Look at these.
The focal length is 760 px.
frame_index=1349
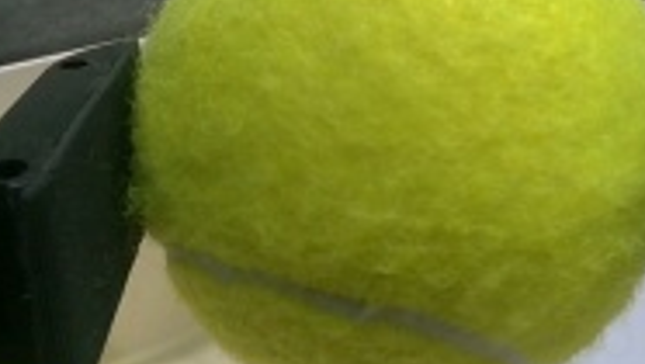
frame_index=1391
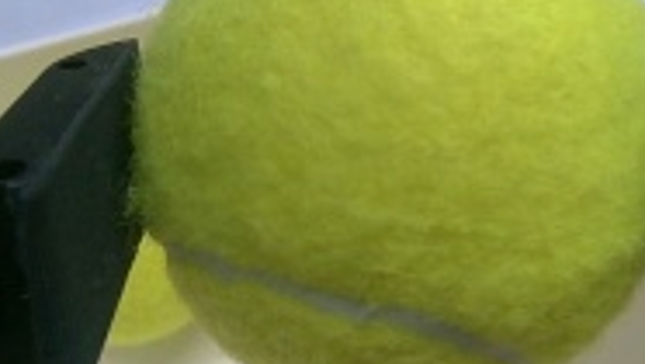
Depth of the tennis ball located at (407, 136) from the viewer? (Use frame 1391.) approx. 8.2 cm
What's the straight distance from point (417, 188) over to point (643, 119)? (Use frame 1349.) approx. 2.9 cm
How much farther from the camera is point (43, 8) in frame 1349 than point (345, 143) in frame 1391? 148.6 cm
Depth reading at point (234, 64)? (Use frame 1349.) approx. 8.6 cm
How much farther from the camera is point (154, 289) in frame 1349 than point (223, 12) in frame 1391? 20.9 cm
